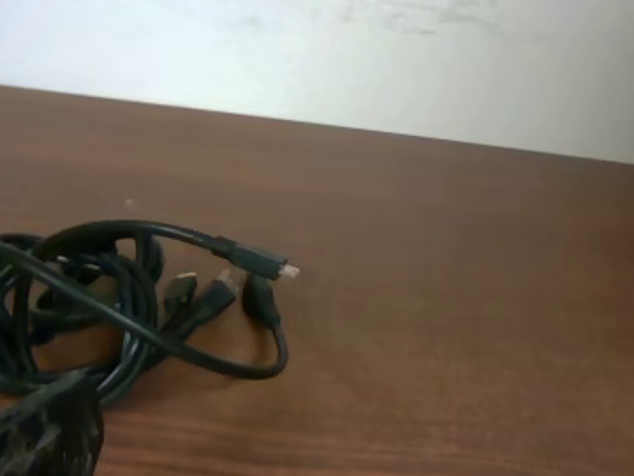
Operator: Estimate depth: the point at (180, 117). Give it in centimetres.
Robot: 60.1 centimetres
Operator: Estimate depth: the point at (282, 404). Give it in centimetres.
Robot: 31.2 centimetres
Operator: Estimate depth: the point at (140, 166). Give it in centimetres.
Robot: 50.9 centimetres
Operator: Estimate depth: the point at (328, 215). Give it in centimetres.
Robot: 47.1 centimetres
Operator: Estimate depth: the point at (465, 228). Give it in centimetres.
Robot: 47.4 centimetres
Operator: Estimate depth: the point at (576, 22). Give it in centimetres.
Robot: 54.2 centimetres
